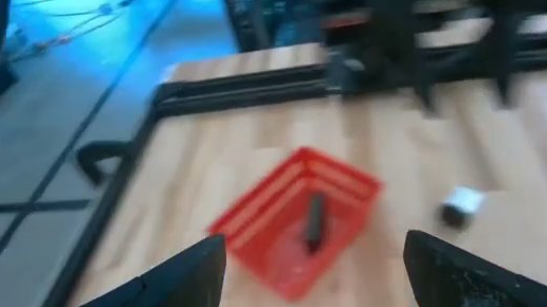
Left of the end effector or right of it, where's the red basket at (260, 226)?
Left
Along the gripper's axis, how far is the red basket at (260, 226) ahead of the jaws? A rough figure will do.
0.25 m
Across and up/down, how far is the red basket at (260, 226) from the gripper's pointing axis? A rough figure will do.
0.04 m left / 0.12 m down
